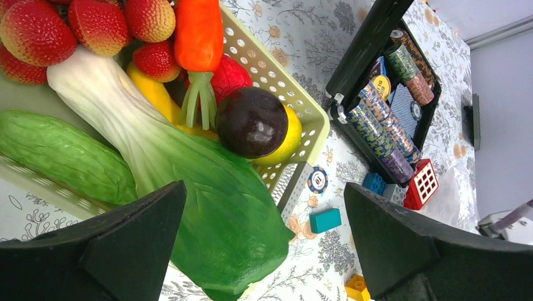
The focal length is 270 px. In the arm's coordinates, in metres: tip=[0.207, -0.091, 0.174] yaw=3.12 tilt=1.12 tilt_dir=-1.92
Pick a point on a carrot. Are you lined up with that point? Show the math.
Carrot: at (198, 44)
Where the gripper would land if it went straight down: (217, 188)
Offset right in the image ≈ -0.017 m
Offset up in the image ≈ 0.117 m
Image right, in the arm's axes = (cos(yaw), sin(yaw)) = (cos(3.12), sin(3.12)) = (-1.000, 0.022)
Image up, in the arm's axes = (-sin(yaw), cos(yaw)) = (-0.022, -1.000)
Move = offset right * image right + offset up * image up = -0.017 * (-1.000, 0.022) + 0.117 * (-0.022, -1.000) = (0.014, -0.117) m
Target = tip + move = (0.207, -0.091) + (0.014, -0.117) = (0.221, -0.208) m
Length of the move = sqrt(0.014^2 + (-0.117)^2) = 0.118 m
Lined up (within 0.02 m)? 0.118 >= 0.02, so no
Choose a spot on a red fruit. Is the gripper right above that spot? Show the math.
Red fruit: at (154, 59)
Where the gripper would land if it went straight down: (217, 188)
Offset right in the image ≈ -0.043 m
Offset up in the image ≈ 0.109 m
Image right, in the arm's axes = (cos(yaw), sin(yaw)) = (cos(3.12), sin(3.12)) = (-1.000, 0.022)
Image up, in the arm's axes = (-sin(yaw), cos(yaw)) = (-0.022, -1.000)
Move = offset right * image right + offset up * image up = -0.043 * (-1.000, 0.022) + 0.109 * (-0.022, -1.000) = (0.041, -0.110) m
Target = tip + move = (0.207, -0.091) + (0.041, -0.110) = (0.248, -0.201) m
Length of the move = sqrt(0.041^2 + (-0.110)^2) = 0.117 m
Lined up (within 0.02 m)? 0.117 >= 0.02, so no
